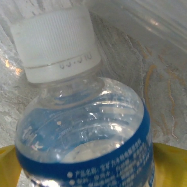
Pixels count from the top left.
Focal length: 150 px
Compare the depth of point (159, 152) and point (12, 121). Which is farther? Use a full sentence.

Of point (159, 152) and point (12, 121), the one with the larger depth is point (12, 121).

The bottle at (83, 136) and point (108, 62): which of them is farther from the lens? Use a full sentence.

Between the bottle at (83, 136) and point (108, 62), the greater distance from the camera belongs to point (108, 62).

Please report the distance between the lens and point (43, 18). Use a full sentence.

From the viewpoint of this photo, point (43, 18) is 6.8 cm away.

distance camera point (15, 20)
Use a full sentence.

Seen from the camera, point (15, 20) lies at a depth of 8.2 cm.

Measure how far the bottle at (83, 136) and point (108, 62) are from each other. Use a full sentence.

In the real scene, the bottle at (83, 136) and point (108, 62) are separated by 5.0 cm, point to point.

Find the distance between point (81, 22) and the camera. Use a full sentence.

In camera coordinates, point (81, 22) has a depth of 7.4 cm.

